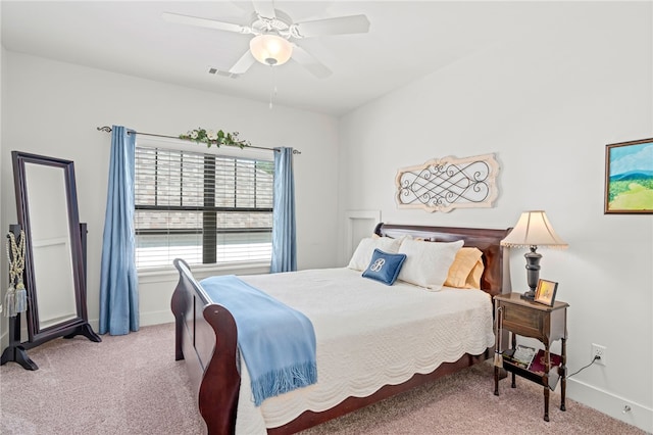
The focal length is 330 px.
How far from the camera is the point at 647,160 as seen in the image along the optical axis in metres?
2.07

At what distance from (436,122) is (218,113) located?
267cm

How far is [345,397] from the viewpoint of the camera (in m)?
1.88

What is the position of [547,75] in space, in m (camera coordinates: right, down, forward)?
(1.75, -1.13, 2.60)

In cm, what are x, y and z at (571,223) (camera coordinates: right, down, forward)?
(181, 4, 243)

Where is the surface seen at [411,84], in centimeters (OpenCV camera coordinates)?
(99, -154, 380)

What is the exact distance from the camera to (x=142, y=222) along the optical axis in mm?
3879

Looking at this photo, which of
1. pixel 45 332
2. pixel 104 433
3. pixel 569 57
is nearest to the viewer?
pixel 104 433

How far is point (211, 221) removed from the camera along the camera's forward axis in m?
4.28

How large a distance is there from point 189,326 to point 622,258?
10.1 feet

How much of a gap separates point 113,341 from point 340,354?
271cm

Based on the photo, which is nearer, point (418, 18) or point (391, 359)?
point (391, 359)

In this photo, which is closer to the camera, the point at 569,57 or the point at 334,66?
the point at 569,57

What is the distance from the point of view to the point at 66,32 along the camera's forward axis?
283 cm

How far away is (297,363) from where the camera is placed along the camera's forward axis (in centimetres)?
171

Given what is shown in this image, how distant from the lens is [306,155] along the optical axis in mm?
4867

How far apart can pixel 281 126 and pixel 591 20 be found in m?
3.44

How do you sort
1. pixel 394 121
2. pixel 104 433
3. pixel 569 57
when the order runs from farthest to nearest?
pixel 394 121
pixel 569 57
pixel 104 433

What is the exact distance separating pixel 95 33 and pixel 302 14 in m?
1.84

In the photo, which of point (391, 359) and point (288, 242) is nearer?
point (391, 359)

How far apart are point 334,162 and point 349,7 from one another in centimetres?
279

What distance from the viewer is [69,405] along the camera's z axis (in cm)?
222

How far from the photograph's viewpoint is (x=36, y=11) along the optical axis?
2.56 m
